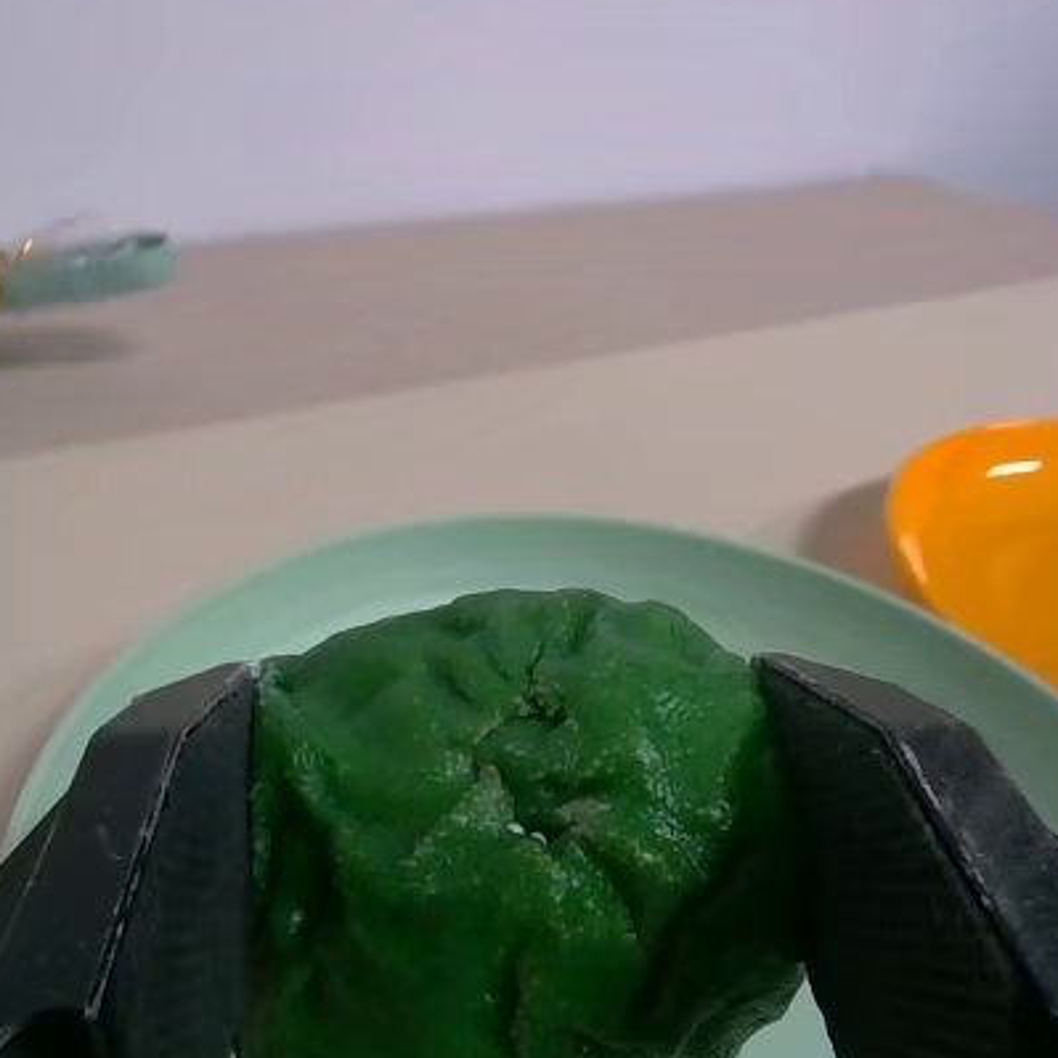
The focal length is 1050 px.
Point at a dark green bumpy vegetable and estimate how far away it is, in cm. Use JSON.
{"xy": [507, 852], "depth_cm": 8.1}
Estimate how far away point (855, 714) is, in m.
0.081
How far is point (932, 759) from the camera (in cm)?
7.3
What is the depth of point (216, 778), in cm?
8.3
